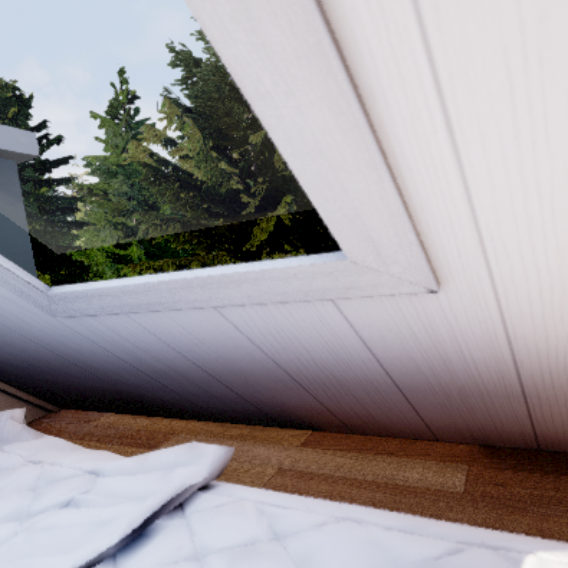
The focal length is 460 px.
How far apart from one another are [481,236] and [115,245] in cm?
3446

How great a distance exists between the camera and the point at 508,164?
0.44 metres

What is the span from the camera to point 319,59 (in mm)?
368

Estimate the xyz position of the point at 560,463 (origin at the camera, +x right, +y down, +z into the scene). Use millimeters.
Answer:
(630, 406, 1091)

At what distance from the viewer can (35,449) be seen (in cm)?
97

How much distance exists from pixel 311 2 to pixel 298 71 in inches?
2.3

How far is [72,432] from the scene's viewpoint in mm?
1759

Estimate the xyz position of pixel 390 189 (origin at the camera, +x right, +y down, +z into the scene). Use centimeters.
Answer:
(11, -10, 48)

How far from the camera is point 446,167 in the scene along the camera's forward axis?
0.46 metres

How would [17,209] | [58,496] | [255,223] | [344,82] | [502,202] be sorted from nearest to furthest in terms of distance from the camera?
[344,82] < [502,202] < [58,496] < [17,209] < [255,223]

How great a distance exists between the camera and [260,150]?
692 cm

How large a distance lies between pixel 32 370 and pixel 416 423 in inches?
48.9

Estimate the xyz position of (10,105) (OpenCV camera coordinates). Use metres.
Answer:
(-21.85, -14.33, 35.60)

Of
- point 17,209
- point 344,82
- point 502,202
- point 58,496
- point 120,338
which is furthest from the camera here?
point 17,209

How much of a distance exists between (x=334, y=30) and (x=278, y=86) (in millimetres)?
67

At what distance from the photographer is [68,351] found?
1287 millimetres

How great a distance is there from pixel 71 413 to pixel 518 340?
6.02 feet

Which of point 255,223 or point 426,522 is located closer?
point 426,522

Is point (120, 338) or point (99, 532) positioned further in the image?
point (120, 338)

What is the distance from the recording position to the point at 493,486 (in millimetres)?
1046

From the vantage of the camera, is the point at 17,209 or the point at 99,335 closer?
the point at 99,335

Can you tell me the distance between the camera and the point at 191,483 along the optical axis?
2.38ft

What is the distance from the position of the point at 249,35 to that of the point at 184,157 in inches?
307
